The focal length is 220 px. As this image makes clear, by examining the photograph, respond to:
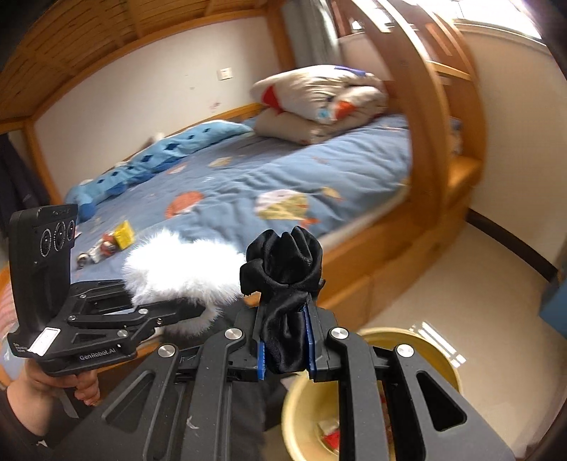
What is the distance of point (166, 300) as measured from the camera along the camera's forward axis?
5.40 inches

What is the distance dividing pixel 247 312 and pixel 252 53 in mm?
1796

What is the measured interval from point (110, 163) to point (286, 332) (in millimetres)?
1671

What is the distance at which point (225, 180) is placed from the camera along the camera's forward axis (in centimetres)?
65.1

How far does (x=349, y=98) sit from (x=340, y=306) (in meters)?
0.715

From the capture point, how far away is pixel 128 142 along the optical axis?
1.114 m

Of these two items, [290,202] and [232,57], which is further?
[232,57]

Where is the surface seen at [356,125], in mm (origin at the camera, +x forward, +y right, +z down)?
(736, 291, -443)

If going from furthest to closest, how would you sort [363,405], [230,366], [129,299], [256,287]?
1. [129,299]
2. [256,287]
3. [230,366]
4. [363,405]

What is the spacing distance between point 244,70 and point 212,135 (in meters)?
0.620

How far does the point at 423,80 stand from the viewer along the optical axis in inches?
10.06

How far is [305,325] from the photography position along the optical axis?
85 millimetres

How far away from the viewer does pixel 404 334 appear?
0.969 feet

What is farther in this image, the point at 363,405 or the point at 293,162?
the point at 293,162

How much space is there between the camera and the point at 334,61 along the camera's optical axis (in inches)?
36.04

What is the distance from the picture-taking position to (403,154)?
0.455 metres

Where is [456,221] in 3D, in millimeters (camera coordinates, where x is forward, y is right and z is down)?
(640, 678, -65)
